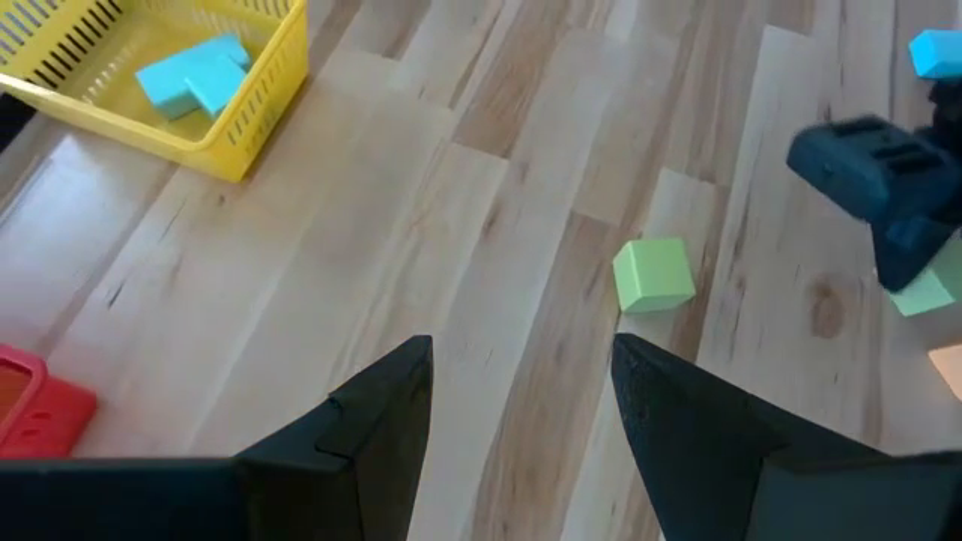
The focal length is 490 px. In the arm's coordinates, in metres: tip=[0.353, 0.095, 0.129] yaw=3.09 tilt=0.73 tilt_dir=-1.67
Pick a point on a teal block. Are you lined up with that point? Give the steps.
Teal block: pixel (191, 78)
Going straight down, the gripper lands at: (494, 420)
Gap right in the picture ≈ -0.175 m
Gap up in the picture ≈ 0.183 m
Picture right, in the arm's axes = (cos(yaw), sin(yaw)) = (cos(3.09), sin(3.09)) = (-0.999, 0.052)
Picture up, in the arm's axes = (-sin(yaw), cos(yaw)) = (-0.052, -0.999)
Move = gap right × picture right + gap up × picture up = -0.175 × (-0.999, 0.052) + 0.183 × (-0.052, -0.999) = (0.165, -0.192) m
Goal = tip + move = (0.353, 0.095) + (0.165, -0.192) = (0.518, -0.097) m
Distance to move = √(0.165² + (-0.192)²) = 0.253 m
Lined up (within 0.02 m)? 0.253 ≥ 0.02, so no
